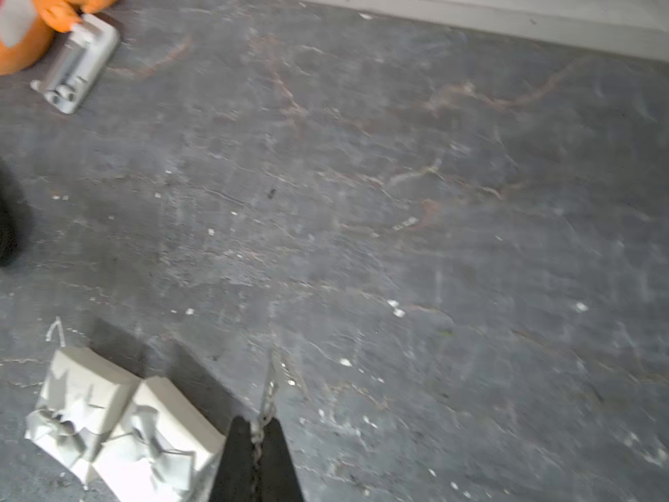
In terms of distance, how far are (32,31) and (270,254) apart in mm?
380

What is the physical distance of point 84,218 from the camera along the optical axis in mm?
314

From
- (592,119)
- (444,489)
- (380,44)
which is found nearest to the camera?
(444,489)

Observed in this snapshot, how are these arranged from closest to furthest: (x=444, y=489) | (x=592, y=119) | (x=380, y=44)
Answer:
(x=444, y=489), (x=592, y=119), (x=380, y=44)

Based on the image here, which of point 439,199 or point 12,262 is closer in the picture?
point 439,199

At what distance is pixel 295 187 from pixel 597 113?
0.21 metres

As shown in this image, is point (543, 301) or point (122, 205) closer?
point (543, 301)

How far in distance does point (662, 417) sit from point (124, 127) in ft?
1.51

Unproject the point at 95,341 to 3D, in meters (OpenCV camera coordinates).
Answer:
(-0.227, 0.081, 0.291)

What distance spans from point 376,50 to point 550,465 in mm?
299

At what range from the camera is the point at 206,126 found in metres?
0.31

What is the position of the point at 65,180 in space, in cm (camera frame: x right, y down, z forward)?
(-29.6, -7.2, 32.5)

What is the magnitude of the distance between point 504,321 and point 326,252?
0.412 ft

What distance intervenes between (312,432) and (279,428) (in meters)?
0.18

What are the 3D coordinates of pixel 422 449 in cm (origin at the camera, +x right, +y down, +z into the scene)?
(5.4, 12.2, 25.0)

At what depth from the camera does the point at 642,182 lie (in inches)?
10.37

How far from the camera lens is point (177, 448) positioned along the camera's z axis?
0.761 ft

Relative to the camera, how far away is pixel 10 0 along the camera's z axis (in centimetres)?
30.0

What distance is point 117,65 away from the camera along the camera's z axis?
0.34 meters

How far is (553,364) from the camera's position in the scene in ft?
0.82

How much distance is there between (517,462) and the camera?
24.4 centimetres

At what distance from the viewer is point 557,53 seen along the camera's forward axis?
28.5 centimetres

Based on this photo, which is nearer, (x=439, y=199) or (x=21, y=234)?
(x=439, y=199)
